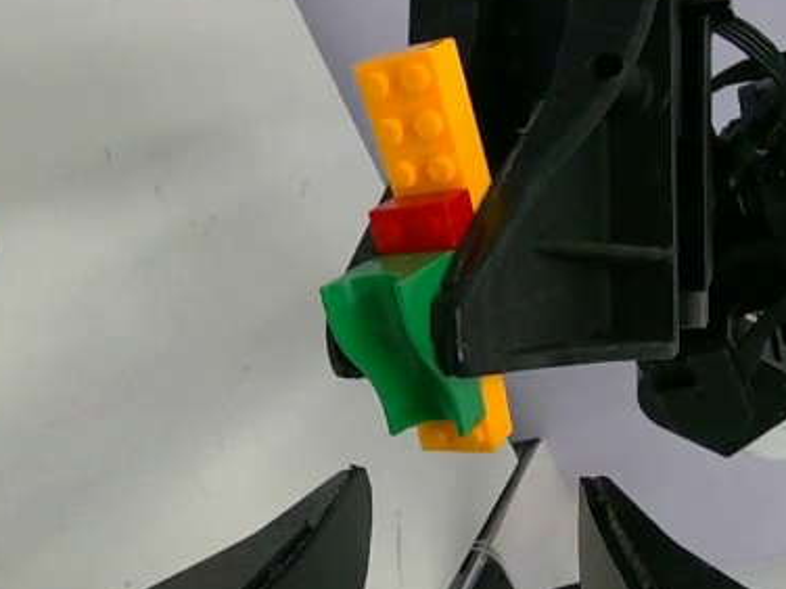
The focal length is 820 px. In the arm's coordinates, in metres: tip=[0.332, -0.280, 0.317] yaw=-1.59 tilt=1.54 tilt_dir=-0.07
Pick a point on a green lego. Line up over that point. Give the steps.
Green lego: at (377, 303)
Where the gripper would land: left of the image
Error right in the image ≈ -0.034 m, ignoring height (the point only appears right of the landing spot because of the viewpoint)
Error up in the image ≈ 0.016 m
Image right, in the arm's axes = (cos(yaw), sin(yaw)) = (cos(-1.59), sin(-1.59)) = (-0.019, -1.000)
Image up, in the arm's axes = (-sin(yaw), cos(yaw)) = (1.000, -0.019)
Move = error right × image right + error up × image up = -0.034 × (-0.019, -1.000) + 0.016 × (1.000, -0.019) = (0.017, 0.034) m
New position = tip + move = (0.332, -0.280) + (0.017, 0.034) = (0.349, -0.246) m
Distance to move = √(0.017² + 0.034²) = 0.038 m
Lined up before the move (within 0.02 m)? 0.038 ≥ 0.02, so no
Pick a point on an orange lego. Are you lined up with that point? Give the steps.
Orange lego: at (414, 88)
Where the gripper would land: left of the image
Error right in the image ≈ -0.048 m, ignoring height (the point only appears right of the landing spot because of the viewpoint)
Error up in the image ≈ 0.048 m
Image right, in the arm's axes = (cos(yaw), sin(yaw)) = (cos(-1.59), sin(-1.59)) = (-0.019, -1.000)
Image up, in the arm's axes = (-sin(yaw), cos(yaw)) = (1.000, -0.019)
Move = error right × image right + error up × image up = -0.048 × (-0.019, -1.000) + 0.048 × (1.000, -0.019) = (0.049, 0.047) m
New position = tip + move = (0.332, -0.280) + (0.049, 0.047) = (0.381, -0.233) m
Distance to move = √(0.049² + 0.047²) = 0.068 m
Lined up (within 0.02 m)? 0.068 ≥ 0.02, so no
